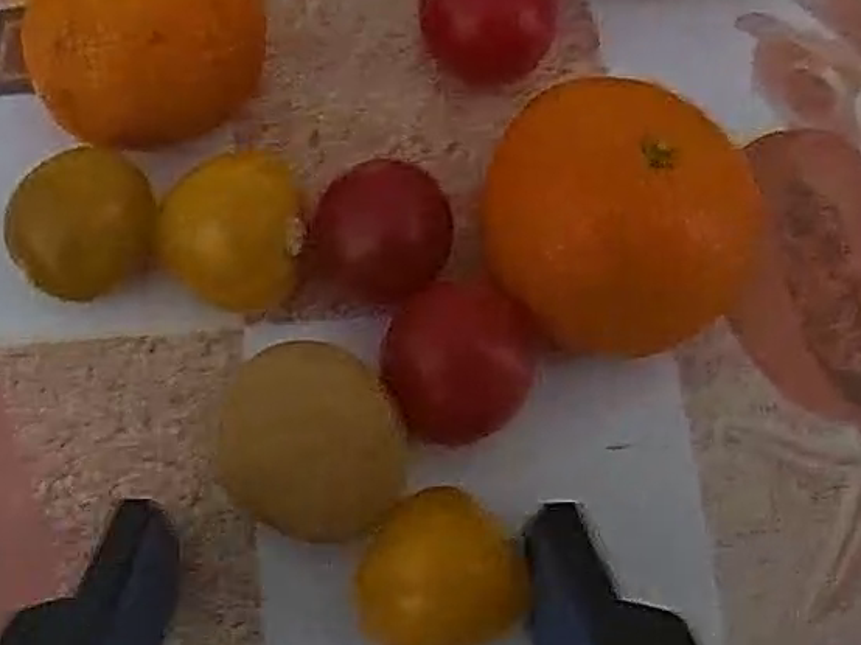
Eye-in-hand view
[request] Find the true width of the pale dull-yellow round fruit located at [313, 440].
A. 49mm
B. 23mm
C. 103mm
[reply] B
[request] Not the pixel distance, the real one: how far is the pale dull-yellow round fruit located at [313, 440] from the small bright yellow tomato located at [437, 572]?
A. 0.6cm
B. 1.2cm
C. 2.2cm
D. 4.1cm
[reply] C
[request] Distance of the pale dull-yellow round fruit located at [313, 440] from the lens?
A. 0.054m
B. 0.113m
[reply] B
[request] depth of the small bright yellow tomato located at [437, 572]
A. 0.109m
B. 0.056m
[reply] A
